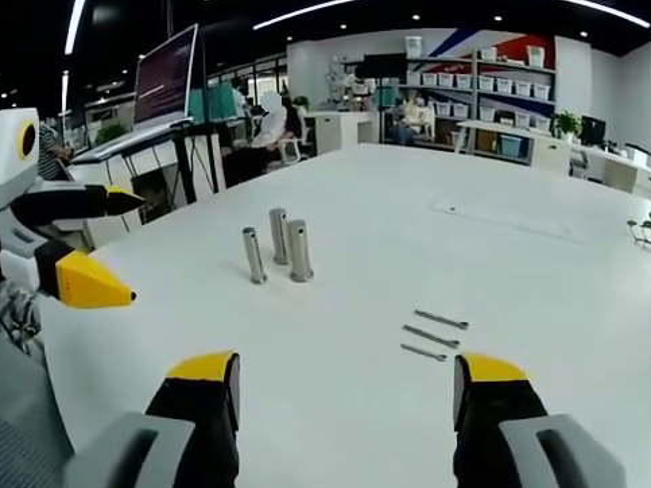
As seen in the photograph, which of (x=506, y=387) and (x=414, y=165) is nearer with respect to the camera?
(x=506, y=387)

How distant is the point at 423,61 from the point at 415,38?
501 millimetres

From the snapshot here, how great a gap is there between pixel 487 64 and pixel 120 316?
5389mm

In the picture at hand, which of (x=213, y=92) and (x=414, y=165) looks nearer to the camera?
(x=414, y=165)

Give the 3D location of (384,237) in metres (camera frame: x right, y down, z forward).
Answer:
(0.081, -0.008, 0.386)

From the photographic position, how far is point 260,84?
16.703ft

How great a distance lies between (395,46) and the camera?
4536mm

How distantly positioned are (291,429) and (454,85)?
538.7 centimetres

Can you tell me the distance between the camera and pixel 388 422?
0.157 meters

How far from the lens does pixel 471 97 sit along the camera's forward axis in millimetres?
3975

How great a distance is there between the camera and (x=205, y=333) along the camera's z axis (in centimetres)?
23.6

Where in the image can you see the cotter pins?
[429, 336]

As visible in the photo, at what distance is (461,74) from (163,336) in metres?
5.396

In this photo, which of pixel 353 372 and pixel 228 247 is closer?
pixel 353 372

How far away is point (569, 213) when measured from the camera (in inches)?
17.09

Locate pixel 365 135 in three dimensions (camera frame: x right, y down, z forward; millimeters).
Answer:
(570, -1530, 3803)

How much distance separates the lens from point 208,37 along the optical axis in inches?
55.69

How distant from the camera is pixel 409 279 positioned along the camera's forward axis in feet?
0.976
